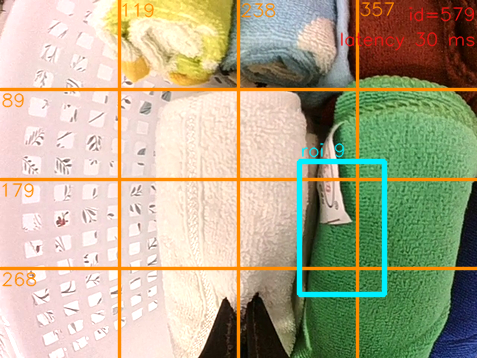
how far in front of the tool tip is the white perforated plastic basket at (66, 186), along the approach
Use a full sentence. Depth-wise, along the approach, the white perforated plastic basket at (66, 186) lies in front of the fingers by 1.2 cm.
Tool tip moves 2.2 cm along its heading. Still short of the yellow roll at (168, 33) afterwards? Yes
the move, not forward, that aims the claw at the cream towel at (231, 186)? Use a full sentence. Aligning the claw with the cream towel at (231, 186) in the tool frame takes 0.4 cm left and 4.9 cm up.
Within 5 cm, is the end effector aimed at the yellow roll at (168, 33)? No
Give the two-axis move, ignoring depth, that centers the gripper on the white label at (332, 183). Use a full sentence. Aiming the tool tip at the white label at (332, 183) without moving forward requires 2.9 cm right and 5.1 cm up.
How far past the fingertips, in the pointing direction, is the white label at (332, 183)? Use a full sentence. The white label at (332, 183) lies ahead of the gripper tips, along the gripper axis, by 1.0 cm.
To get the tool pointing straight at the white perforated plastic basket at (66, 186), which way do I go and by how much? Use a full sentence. Before approaching the white perforated plastic basket at (66, 186), the arm must first move 6.9 cm left and 4.8 cm up.
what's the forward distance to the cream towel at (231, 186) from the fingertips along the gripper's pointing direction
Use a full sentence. Along the tool axis, the cream towel at (231, 186) sits beyond the tool tip by 1.2 cm.
